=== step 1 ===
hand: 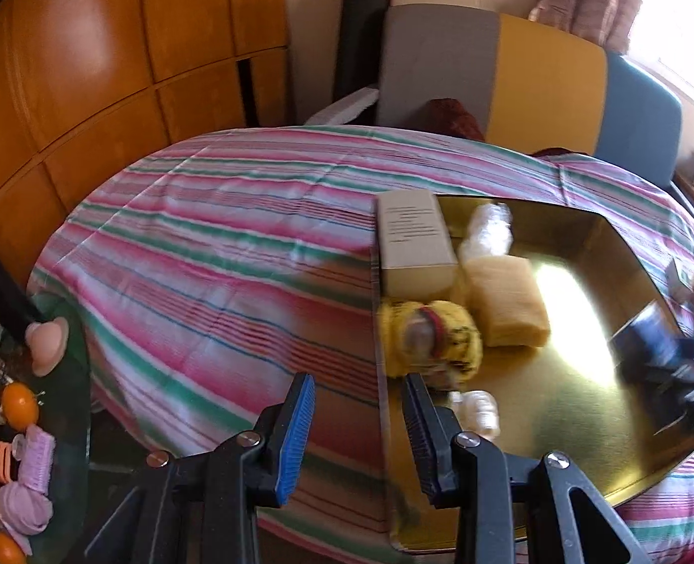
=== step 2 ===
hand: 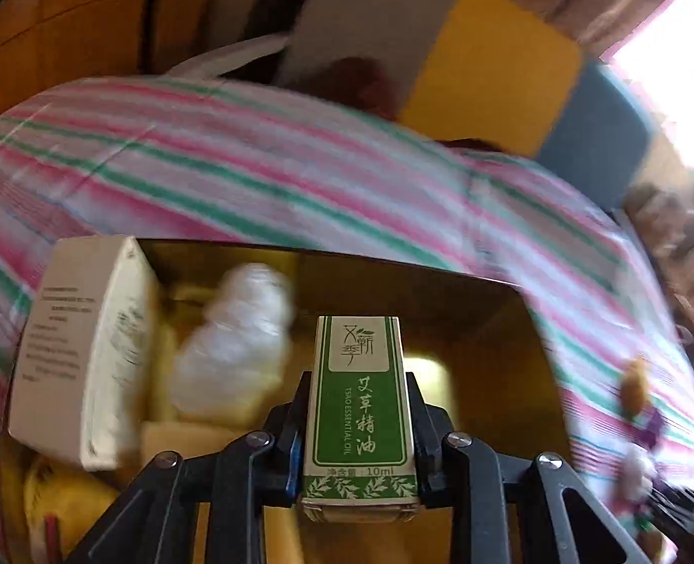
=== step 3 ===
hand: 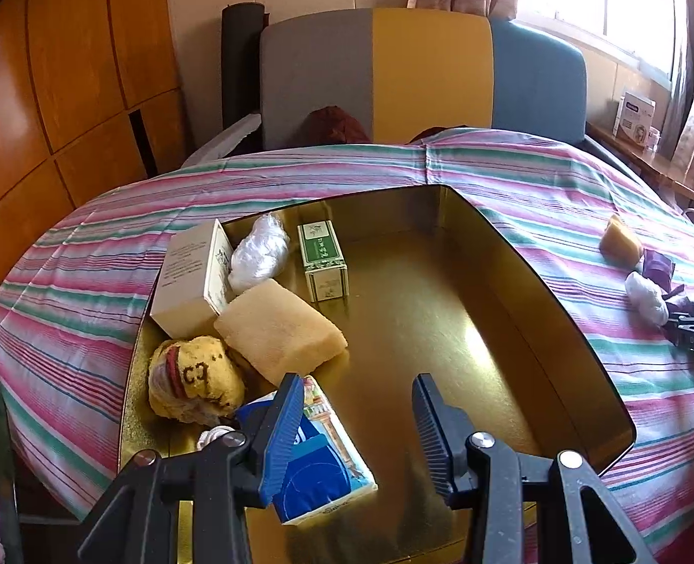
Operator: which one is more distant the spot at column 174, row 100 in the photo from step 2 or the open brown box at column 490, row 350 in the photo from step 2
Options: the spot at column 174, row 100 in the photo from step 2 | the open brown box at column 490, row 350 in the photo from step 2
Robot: the spot at column 174, row 100 in the photo from step 2
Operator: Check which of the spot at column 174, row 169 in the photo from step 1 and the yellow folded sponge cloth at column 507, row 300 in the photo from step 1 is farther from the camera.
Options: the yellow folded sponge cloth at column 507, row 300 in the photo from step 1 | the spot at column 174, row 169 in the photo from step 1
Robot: the spot at column 174, row 169 in the photo from step 1
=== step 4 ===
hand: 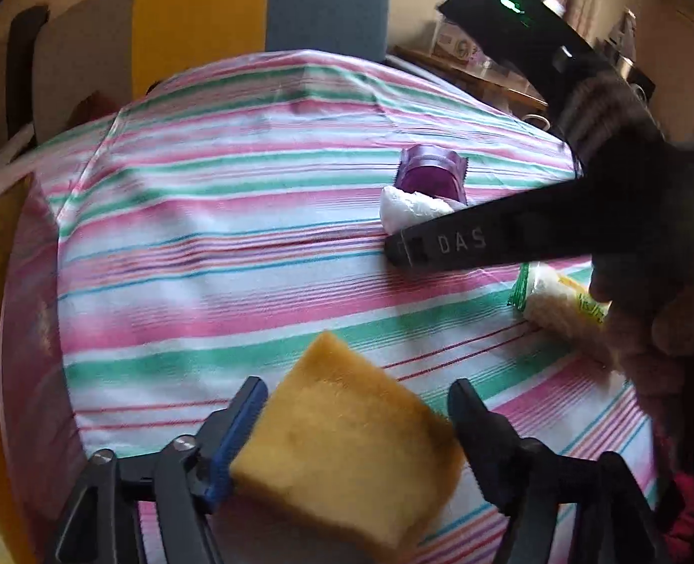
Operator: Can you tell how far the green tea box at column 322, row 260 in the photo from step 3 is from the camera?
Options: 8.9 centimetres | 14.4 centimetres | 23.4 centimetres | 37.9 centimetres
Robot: 23.4 centimetres
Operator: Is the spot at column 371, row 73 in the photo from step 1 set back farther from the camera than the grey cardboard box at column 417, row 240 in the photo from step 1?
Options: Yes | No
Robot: Yes
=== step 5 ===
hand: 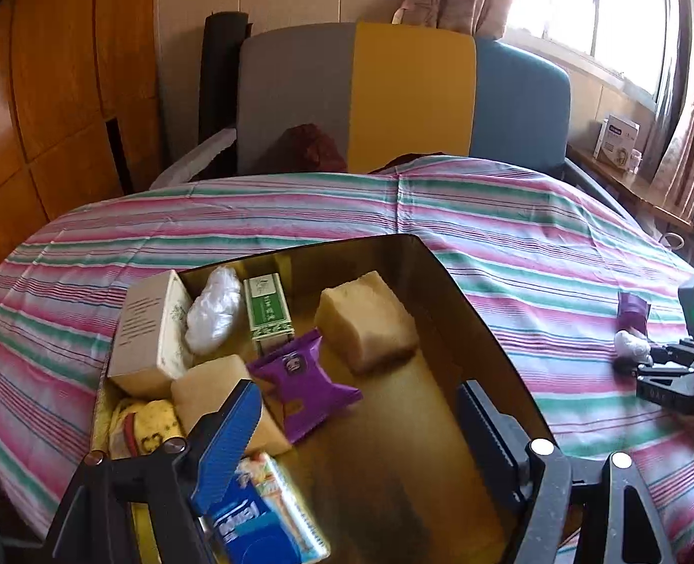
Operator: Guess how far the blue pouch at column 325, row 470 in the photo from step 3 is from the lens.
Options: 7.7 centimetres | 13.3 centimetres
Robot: 13.3 centimetres
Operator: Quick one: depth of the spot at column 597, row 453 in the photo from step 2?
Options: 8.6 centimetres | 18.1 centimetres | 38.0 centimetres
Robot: 18.1 centimetres
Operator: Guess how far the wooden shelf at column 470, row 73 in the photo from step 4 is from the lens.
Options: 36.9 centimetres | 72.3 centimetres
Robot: 72.3 centimetres
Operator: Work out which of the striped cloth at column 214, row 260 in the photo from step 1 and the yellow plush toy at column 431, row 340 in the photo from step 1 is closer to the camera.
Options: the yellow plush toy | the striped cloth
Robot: the yellow plush toy
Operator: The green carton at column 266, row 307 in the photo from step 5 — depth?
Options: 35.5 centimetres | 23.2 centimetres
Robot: 23.2 centimetres
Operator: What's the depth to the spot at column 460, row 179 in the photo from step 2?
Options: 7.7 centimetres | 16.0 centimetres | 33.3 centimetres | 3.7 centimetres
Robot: 33.3 centimetres
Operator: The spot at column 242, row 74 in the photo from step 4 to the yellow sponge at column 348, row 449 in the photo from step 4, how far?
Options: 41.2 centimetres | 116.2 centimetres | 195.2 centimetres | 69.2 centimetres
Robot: 41.2 centimetres
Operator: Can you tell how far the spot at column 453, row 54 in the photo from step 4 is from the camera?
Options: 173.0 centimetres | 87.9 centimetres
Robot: 87.9 centimetres
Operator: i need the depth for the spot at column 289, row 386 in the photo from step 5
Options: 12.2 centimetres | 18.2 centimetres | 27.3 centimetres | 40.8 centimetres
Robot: 18.2 centimetres
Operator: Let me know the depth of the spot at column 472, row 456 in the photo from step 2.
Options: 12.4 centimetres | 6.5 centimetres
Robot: 6.5 centimetres
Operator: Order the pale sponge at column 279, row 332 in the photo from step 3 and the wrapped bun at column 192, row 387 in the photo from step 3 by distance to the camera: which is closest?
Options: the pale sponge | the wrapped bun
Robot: the wrapped bun
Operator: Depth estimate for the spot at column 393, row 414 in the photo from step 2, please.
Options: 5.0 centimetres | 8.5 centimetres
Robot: 8.5 centimetres
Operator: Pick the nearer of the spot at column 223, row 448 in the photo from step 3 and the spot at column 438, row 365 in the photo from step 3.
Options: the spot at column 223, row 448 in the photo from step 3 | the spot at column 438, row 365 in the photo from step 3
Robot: the spot at column 223, row 448 in the photo from step 3
